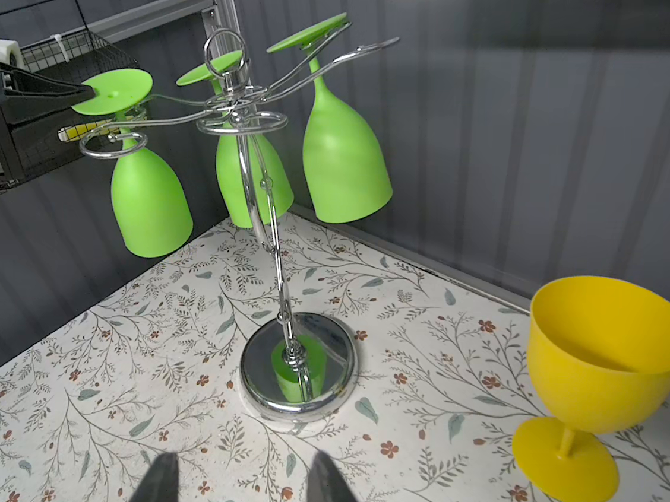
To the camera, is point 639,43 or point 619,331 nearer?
point 619,331

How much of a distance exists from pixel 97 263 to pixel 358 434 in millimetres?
530

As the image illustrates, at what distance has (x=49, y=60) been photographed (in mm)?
489

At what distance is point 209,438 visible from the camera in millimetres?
441

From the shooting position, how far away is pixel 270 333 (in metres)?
0.522

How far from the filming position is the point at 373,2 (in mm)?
513

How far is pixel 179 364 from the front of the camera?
524 mm

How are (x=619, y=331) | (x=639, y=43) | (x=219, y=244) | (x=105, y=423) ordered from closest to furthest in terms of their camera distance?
(x=619, y=331) → (x=639, y=43) → (x=105, y=423) → (x=219, y=244)

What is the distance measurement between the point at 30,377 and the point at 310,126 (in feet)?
1.762

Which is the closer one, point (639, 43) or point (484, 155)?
point (639, 43)

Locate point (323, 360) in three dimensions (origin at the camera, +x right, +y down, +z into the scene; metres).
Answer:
(-0.018, 0.122, 0.487)

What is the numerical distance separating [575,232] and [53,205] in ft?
2.355

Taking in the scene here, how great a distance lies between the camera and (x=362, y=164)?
1.297ft

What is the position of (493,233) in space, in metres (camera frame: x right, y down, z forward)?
(0.195, -0.022, 0.580)

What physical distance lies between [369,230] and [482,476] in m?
0.411

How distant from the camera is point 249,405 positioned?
0.471m

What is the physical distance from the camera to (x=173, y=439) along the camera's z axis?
1.452 ft
